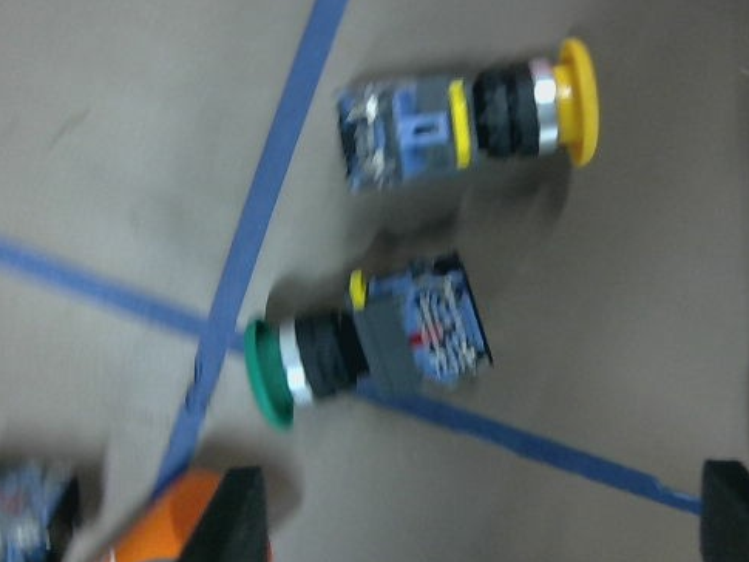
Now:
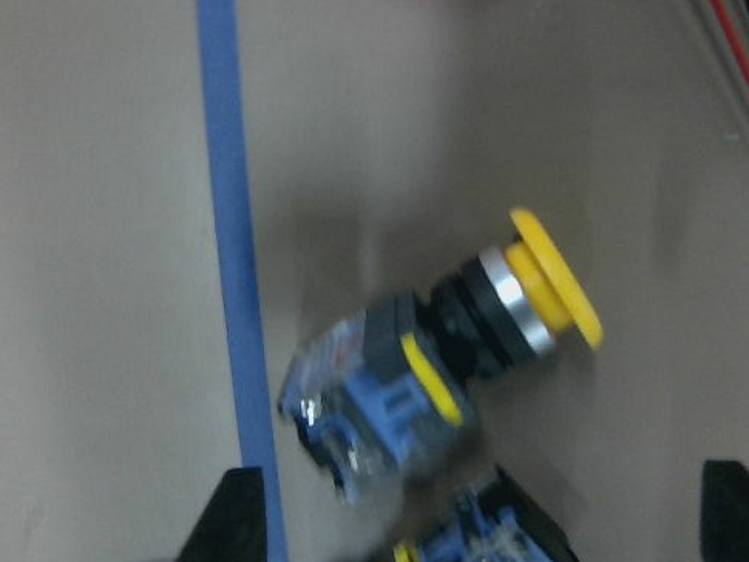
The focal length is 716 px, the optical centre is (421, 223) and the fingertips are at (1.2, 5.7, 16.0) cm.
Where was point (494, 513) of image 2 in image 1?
[445, 270]
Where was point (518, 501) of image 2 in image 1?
[465, 272]
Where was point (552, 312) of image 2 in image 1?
[568, 123]
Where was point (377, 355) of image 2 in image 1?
[424, 90]
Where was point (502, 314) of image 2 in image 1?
[531, 107]
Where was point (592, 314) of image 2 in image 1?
[595, 139]
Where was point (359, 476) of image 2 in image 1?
[367, 178]
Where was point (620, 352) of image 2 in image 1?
[587, 206]
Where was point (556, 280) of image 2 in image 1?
[585, 96]
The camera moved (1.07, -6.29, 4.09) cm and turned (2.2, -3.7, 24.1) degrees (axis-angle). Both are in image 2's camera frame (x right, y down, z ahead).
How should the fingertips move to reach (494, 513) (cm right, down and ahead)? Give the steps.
Same point in image 1: (445, 270)
Lens distortion: small
Without the rotation = (445, 270) rotated by (-2.2, 3.7, -24.1) degrees = (513, 274)
Parallax in y = 274 − 513 = -239 px
Pixels from centre = 274 − 223 = 51 px
Depth = (focal length × move down − pixels from centre × move ahead) / parallax = (716 × (-6.29) − 51 × 4.09) / (-239) = (-4503.64 − 208.59) / (-239) = -4712.23 / (-239) = 19.7 cm
Right of the camera = (x − centre x) × depth / focal length = (494 − 421) × 19.7 / 716 = 2.0 cm
Down from the camera = (y − centre y) × depth / focal length = (513 − 223) × 19.7 / 716 = 8.0 cm
From the fingertips = (right, down, depth) − fingertips = (2.0, 8.0, 19.7) − (1.2, 5.7, 16.0) = (0.8, 2.3, 3.7) cm
Would the fingertips close on that exact spot? no
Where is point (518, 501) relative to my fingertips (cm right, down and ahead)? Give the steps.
Same point in image 1: (465, 272)
Lens distortion: small
Without the rotation = (465, 272) rotated by (-2.2, 3.7, -24.1) degrees = (533, 267)
Parallax in y = 267 − 501 = -234 px
Pixels from centre = 267 − 223 = 44 px
Depth = (focal length × move down − pixels from centre × move ahead) / parallax = (716 × (-6.29) − 44 × 4.09) / (-234) = (-4503.64 − 179.96) / (-234) = -4683.6 / (-234) = 20.0 cm
Right of the camera = (x − centre x) × depth / focal length = (518 − 421) × 20.0 / 716 = 2.7 cm
Down from the camera = (y − centre y) × depth / focal length = (501 − 223) × 20.0 / 716 = 7.8 cm
From the fingertips = (right, down, depth) − fingertips = (2.7, 7.8, 20.0) − (1.2, 5.7, 16.0) = (1.5, 2.1, 4.0) cm
Would the fingertips close on that exact spot? no
